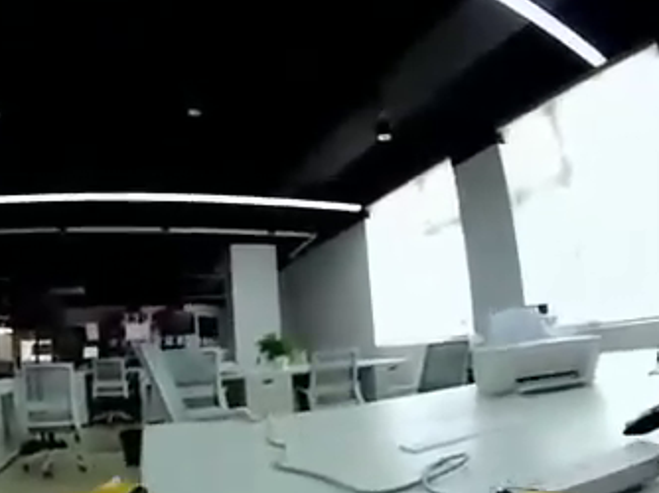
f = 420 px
Q: depth from camera for point (415, 267)
A: 4.47 m
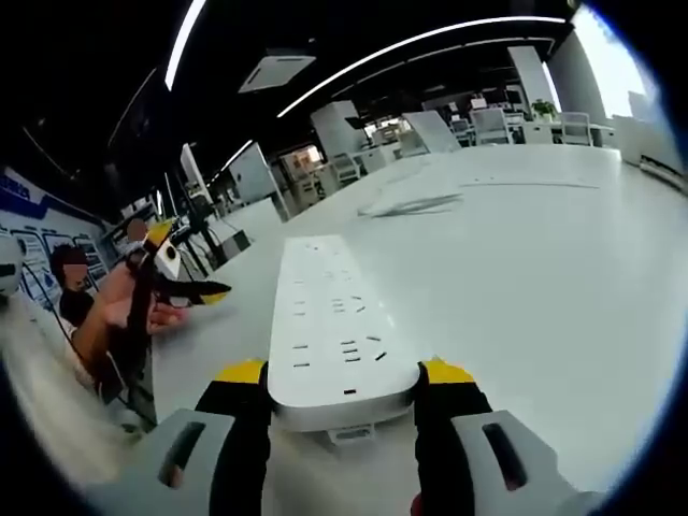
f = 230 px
Q: depth from camera for point (404, 330)
A: 0.15 m
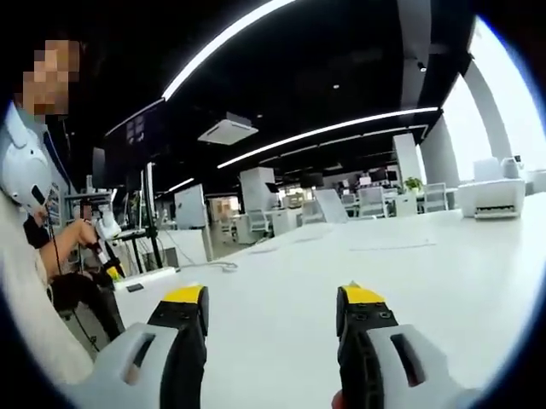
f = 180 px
Q: depth from camera for point (206, 190)
A: 4.83 m
